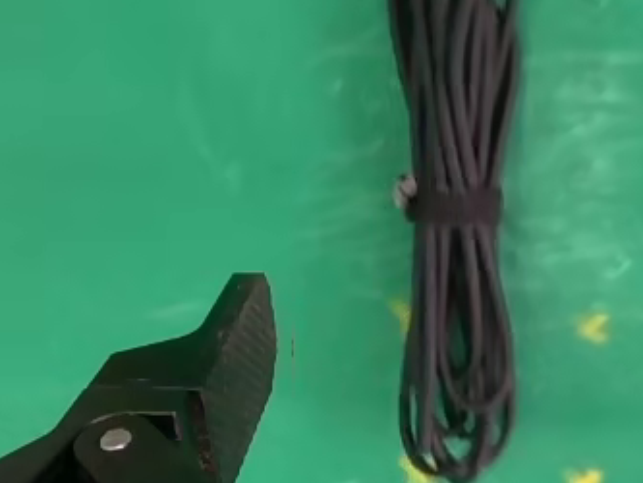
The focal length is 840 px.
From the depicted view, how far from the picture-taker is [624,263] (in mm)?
275

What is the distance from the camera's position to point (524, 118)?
0.901 feet

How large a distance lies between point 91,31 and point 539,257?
0.572 ft

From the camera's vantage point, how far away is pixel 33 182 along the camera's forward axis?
33.5 centimetres

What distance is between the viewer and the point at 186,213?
0.318m

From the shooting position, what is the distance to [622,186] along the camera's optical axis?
0.884ft

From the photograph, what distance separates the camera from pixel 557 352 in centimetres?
29.0

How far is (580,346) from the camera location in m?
0.287

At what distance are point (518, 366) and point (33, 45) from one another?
0.205 meters

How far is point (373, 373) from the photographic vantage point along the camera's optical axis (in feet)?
1.032

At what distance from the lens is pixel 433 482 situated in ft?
1.043

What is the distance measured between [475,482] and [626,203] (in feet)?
0.378

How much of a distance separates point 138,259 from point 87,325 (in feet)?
0.117

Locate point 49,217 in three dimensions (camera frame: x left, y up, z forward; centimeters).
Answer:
(9.7, 0.9, 33.6)

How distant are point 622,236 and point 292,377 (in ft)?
0.439

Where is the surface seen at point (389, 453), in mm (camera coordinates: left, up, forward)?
(-26, -81, 321)

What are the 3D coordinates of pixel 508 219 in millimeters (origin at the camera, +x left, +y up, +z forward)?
(-65, 8, 284)

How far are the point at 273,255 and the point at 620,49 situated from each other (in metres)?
0.142
